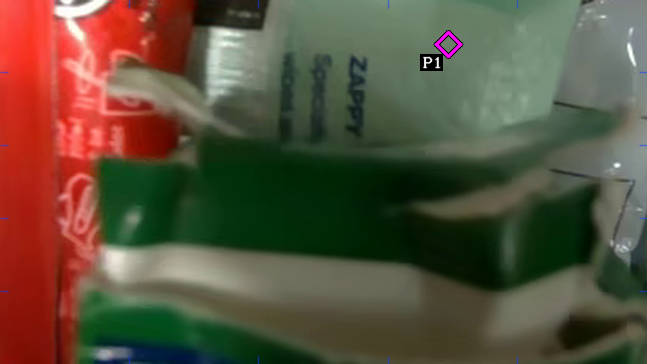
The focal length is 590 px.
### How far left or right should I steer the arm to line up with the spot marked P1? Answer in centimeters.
right 1.2

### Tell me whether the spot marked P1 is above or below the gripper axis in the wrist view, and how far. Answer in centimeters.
up 5.1

